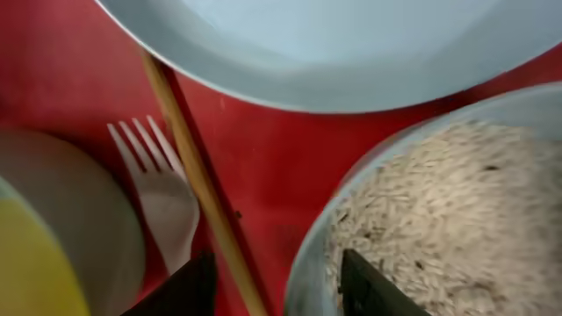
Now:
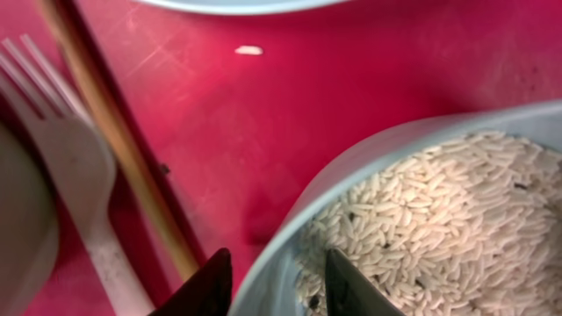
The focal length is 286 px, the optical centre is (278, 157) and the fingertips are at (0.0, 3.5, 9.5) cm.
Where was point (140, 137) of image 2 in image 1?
[220, 190]
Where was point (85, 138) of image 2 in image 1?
[178, 188]
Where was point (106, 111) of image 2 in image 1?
[198, 169]
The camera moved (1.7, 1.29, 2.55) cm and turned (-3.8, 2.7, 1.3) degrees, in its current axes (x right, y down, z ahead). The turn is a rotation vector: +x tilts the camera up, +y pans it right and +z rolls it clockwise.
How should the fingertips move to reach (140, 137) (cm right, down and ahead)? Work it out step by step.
Same point in image 1: (220, 190)
Lens distortion: small
With the camera's turn undone = (220, 190) rotated by (3.8, -2.7, -1.3) degrees = (207, 173)
Parallax in x = 207 - 140 = 67 px
Pixels from centre = 207 - 278 = -71 px
Depth = (focal length × move right - pixels from centre × move ahead) / parallax = (286 × 1.7 - (-71) × 2.55) / 67 = (486.2 - (-181.05)) / 67 = 667.25 / 67 = 10.0 cm
Right of the camera = (x - centre x) × depth / focal length = (140 - 278) × 10.0 / 286 = -4.8 cm
Down from the camera = (y - centre y) × depth / focal length = (137 - 157) × 10.0 / 286 = -0.7 cm
From the fingertips = (right, down, depth) - fingertips = (-4.8, -0.7, 10.0) - (0.0, 3.5, 9.5) = (-4.8, -4.2, 0.5) cm
If I closed now, would that point be between the fingertips? no
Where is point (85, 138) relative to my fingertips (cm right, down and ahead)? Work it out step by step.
Same point in image 1: (178, 188)
Lens distortion: small
With the camera's turn undone = (178, 188) rotated by (3.8, -2.7, -1.3) degrees = (164, 172)
Parallax in x = 164 - 85 = 79 px
Pixels from centre = 164 - 278 = -114 px
Depth = (focal length × move right - pixels from centre × move ahead) / parallax = (286 × 1.7 - (-114) × 2.55) / 79 = (486.2 - (-290.7)) / 79 = 776.9 / 79 = 9.8 cm
Right of the camera = (x - centre x) × depth / focal length = (85 - 278) × 9.8 / 286 = -6.6 cm
Down from the camera = (y - centre y) × depth / focal length = (138 - 157) × 9.8 / 286 = -0.7 cm
From the fingertips = (right, down, depth) - fingertips = (-6.6, -0.7, 9.8) - (0.0, 3.5, 9.5) = (-6.6, -4.2, 0.3) cm
If I closed now, would that point be between the fingertips? no
